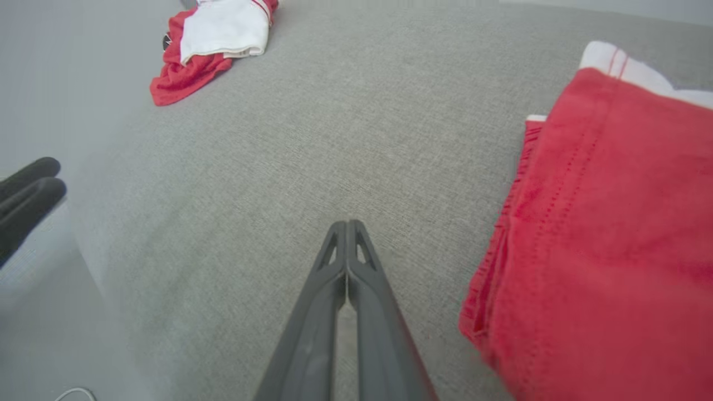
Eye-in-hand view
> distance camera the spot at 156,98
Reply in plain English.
Somewhere near 35.0 centimetres.
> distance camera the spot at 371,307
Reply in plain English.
Somewhere near 7.1 centimetres.
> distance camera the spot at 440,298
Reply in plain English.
Somewhere near 13.9 centimetres.
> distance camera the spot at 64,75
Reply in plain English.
Somewhere near 69.7 centimetres.
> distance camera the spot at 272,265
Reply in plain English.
Somewhere near 17.8 centimetres.
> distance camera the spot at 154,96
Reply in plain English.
Somewhere near 35.4 centimetres.
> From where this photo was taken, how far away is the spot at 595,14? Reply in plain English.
It's roughly 22.1 centimetres from the lens.
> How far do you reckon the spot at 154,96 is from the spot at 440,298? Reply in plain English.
43.4 centimetres or so.
